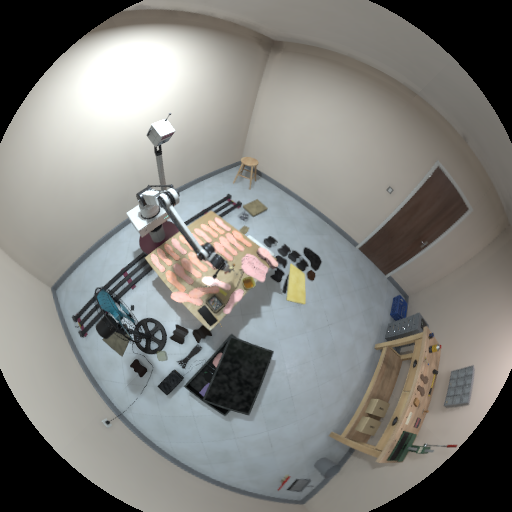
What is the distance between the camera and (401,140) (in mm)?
1161

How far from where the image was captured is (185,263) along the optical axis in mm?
1374

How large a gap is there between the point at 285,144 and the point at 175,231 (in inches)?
83.85

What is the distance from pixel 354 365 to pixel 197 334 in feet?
6.327

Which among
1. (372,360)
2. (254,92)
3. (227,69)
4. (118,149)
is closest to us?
(118,149)

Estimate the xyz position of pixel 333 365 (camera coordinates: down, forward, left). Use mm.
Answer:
(1285, 1541, -909)

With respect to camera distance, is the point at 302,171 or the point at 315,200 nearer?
the point at 302,171

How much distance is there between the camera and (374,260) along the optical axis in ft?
8.217

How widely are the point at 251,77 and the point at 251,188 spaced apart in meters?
1.939

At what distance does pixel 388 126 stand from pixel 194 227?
263.5 cm

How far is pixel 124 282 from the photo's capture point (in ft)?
4.797

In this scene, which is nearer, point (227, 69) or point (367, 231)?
point (227, 69)

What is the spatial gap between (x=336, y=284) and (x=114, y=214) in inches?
121.97

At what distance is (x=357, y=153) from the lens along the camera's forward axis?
5.566 feet

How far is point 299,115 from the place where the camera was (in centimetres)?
180.3

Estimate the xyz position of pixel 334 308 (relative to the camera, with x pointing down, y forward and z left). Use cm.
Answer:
(67.5, 193.4, -100.9)

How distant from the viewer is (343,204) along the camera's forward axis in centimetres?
233.9

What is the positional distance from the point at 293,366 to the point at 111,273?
231.5 centimetres

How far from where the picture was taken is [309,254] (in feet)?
7.461

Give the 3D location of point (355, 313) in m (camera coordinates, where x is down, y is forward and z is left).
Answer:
(0.796, 1.960, -1.378)

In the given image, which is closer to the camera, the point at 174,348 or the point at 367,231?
the point at 174,348

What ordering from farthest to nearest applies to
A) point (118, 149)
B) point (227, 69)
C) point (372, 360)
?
point (372, 360) > point (227, 69) > point (118, 149)

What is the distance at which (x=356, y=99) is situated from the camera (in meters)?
1.176
